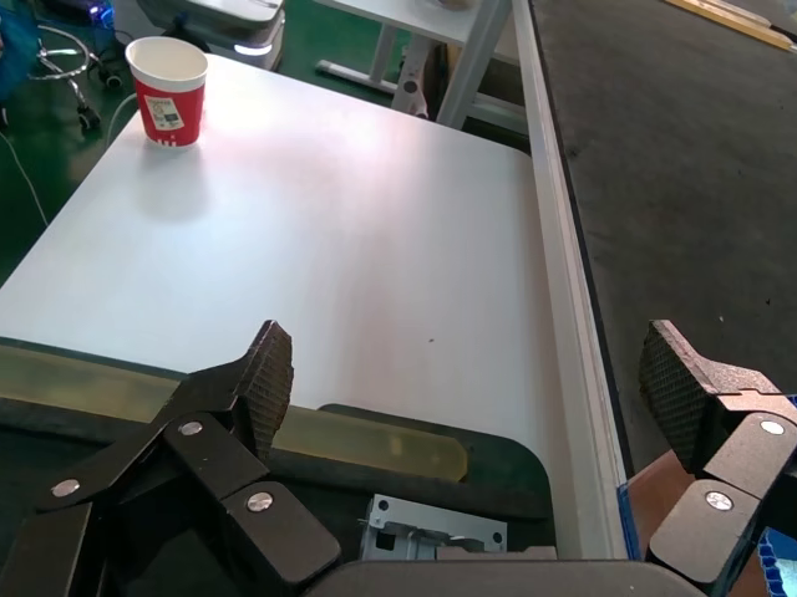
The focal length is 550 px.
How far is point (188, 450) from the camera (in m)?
0.093
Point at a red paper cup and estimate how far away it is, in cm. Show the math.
Position in the image: (169, 62)
Edge pixels: (166, 37), (166, 144)
Size in the image = 144 - 37 = 107 px
True size ≈ 12.4 cm
Depth = focal length * true size / size in the image = 550 * 12.4 / 107 = 63.7 cm
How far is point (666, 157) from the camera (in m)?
0.586
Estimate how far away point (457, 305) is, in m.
0.636
